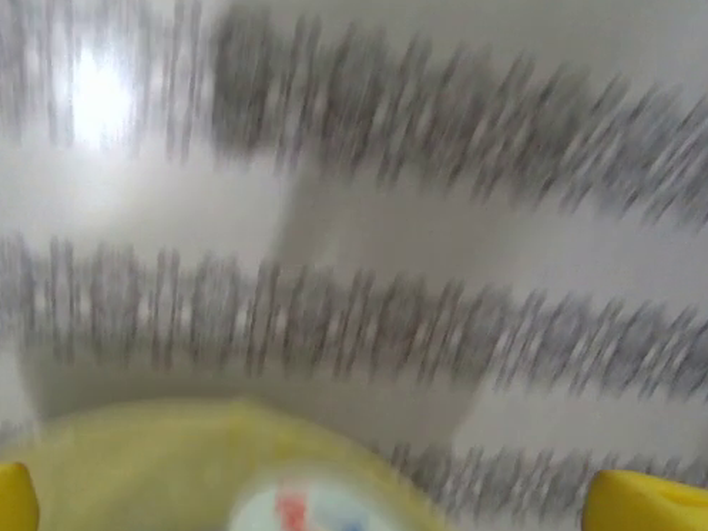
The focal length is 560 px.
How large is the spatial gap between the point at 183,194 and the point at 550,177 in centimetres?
21.7

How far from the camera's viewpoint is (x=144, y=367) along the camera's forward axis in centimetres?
34.6

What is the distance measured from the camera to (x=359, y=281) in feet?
1.155

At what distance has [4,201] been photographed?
0.288 metres

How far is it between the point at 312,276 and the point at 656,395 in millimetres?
288

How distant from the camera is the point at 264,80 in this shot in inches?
11.52

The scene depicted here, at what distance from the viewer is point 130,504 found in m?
0.315

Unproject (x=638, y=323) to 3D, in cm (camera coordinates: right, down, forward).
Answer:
(20.0, 4.2, 40.9)

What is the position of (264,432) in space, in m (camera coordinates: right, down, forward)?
(-0.052, 0.097, 0.318)

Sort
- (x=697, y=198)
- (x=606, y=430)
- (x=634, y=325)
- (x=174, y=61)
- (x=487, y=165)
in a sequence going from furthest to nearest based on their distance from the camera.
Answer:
1. (x=606, y=430)
2. (x=634, y=325)
3. (x=697, y=198)
4. (x=487, y=165)
5. (x=174, y=61)

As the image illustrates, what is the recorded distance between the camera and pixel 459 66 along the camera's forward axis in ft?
1.020

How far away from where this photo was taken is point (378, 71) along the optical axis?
303 millimetres

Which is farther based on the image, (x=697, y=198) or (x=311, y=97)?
(x=697, y=198)

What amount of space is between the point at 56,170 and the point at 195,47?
9.9cm

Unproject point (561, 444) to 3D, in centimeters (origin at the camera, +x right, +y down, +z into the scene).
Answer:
(16.2, 14.1, 44.6)

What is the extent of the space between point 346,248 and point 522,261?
0.115 metres

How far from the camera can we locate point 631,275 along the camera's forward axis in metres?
0.390

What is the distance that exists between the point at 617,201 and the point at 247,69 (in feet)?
0.785

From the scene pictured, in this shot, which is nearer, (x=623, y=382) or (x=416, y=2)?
(x=416, y=2)

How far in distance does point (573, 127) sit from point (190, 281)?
0.241 meters

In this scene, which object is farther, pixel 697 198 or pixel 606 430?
pixel 606 430

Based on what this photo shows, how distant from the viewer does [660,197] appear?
1.211ft

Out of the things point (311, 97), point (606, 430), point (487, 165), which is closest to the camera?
point (311, 97)
